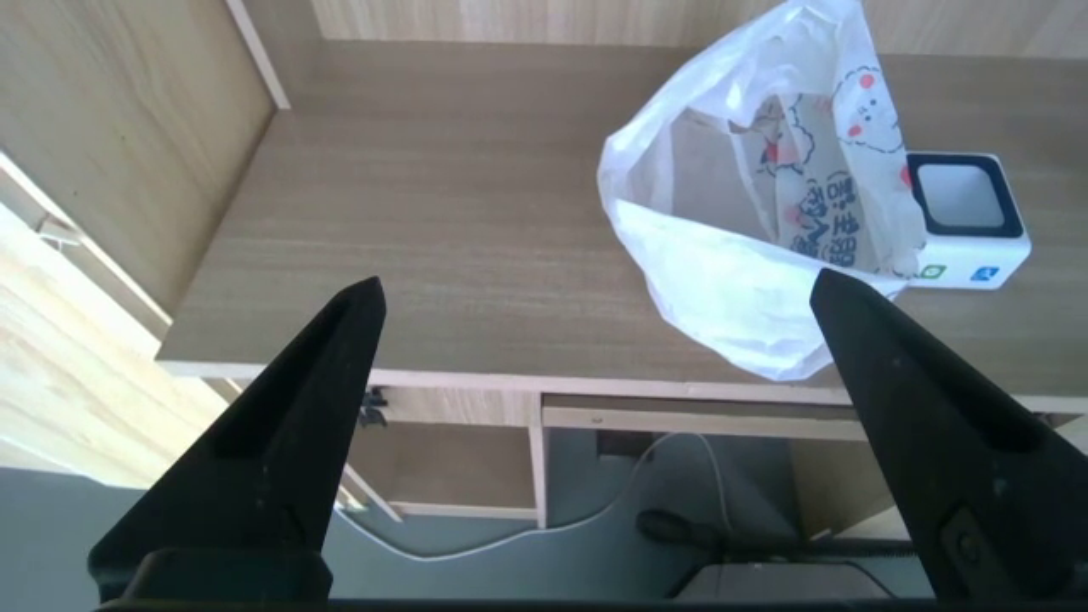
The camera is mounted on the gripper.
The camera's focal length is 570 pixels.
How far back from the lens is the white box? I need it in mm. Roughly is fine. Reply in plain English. It's roughly 459 mm from the lens.
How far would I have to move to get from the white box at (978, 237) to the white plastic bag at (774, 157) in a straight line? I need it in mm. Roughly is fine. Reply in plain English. Roughly 189 mm in a straight line.
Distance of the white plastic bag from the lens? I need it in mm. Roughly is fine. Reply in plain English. I'd estimate 565 mm.
